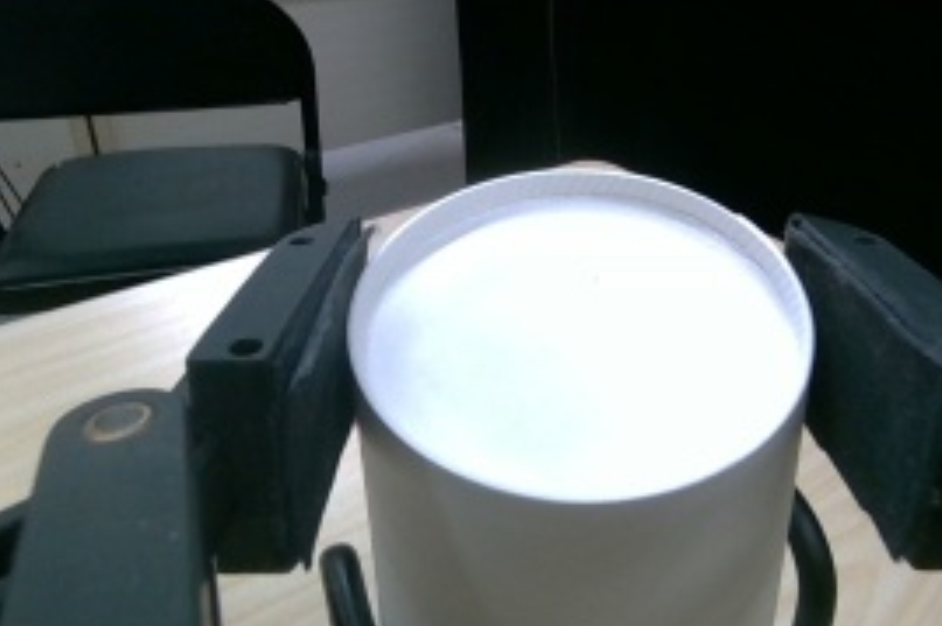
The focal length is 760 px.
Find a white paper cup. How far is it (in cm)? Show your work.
Position in the image: (579, 330)
Opposite edges: (362, 407), (800, 407)
Size in the image = 800 − 362 = 438 px
True size ≈ 4.6 cm
Distance from the camera = focal length × true size / size in the image = 760 × 4.6 / 438 = 8.0 cm
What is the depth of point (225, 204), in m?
1.072
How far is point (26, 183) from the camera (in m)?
1.358
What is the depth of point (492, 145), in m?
1.565
